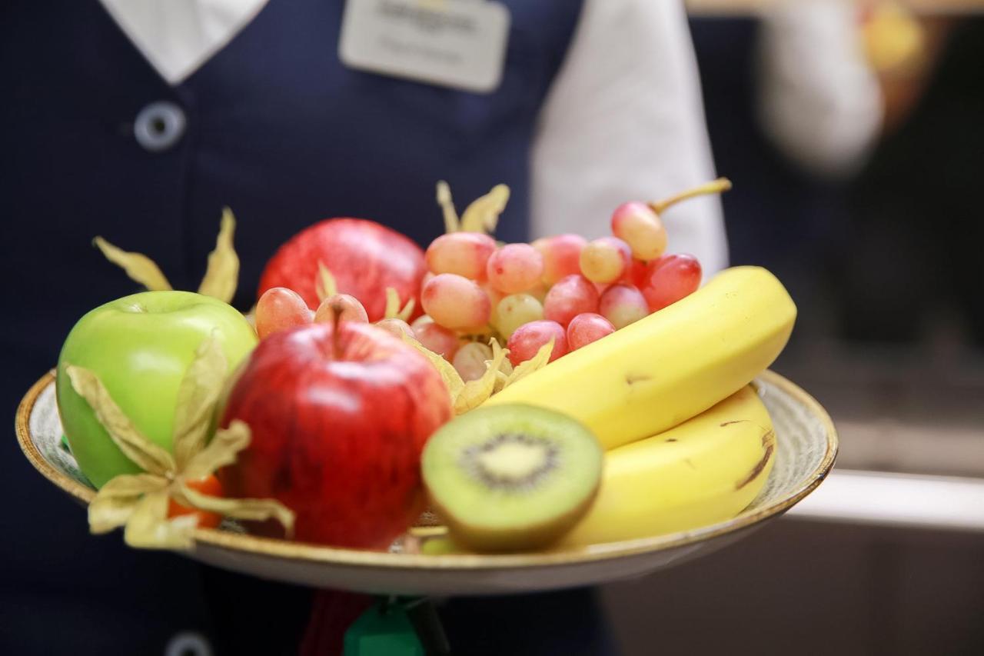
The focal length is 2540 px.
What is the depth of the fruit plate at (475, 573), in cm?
76.4
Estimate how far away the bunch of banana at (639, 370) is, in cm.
83.2
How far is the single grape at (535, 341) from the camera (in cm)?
85.8
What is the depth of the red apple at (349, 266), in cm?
91.3
